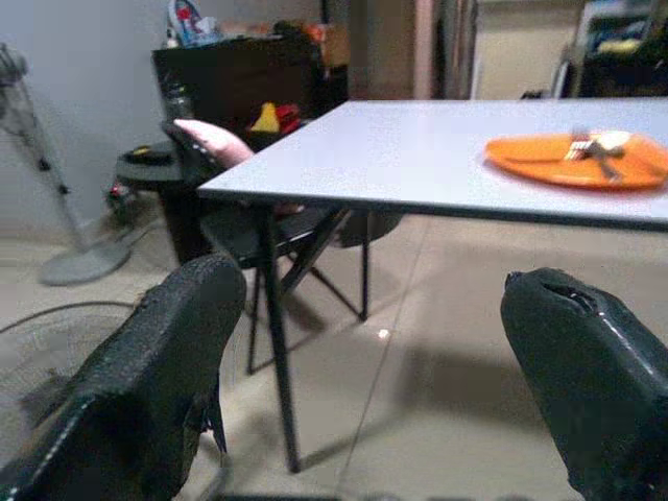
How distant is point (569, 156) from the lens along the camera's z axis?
595 millimetres

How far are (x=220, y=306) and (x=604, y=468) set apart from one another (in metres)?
0.073

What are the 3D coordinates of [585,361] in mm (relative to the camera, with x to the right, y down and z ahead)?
(42, 19, 73)

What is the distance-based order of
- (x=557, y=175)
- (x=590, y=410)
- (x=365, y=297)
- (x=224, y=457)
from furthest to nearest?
(x=365, y=297)
(x=224, y=457)
(x=557, y=175)
(x=590, y=410)

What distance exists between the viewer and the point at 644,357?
64mm

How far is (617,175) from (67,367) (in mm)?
897

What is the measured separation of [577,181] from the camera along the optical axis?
49.2cm

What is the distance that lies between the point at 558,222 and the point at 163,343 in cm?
47.0

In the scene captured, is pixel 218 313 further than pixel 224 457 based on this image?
No

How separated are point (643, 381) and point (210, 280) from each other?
7.5cm

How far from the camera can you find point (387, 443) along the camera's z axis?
3.191 ft

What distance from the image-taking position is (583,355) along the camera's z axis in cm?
7.3

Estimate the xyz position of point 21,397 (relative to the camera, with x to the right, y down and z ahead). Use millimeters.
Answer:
(-528, 240, 703)

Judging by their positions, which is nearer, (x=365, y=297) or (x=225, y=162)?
(x=225, y=162)

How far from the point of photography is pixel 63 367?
29.03 inches

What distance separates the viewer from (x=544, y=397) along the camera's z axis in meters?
0.086

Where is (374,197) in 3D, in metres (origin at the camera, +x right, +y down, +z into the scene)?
(0.044, -0.067, 0.520)

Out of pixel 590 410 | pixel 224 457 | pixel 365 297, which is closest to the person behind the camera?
pixel 590 410

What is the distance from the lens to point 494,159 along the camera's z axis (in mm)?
581

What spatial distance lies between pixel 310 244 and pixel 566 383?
2.538ft

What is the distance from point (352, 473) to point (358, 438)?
8.3 cm

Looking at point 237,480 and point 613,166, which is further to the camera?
point 237,480

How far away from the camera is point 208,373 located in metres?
0.080
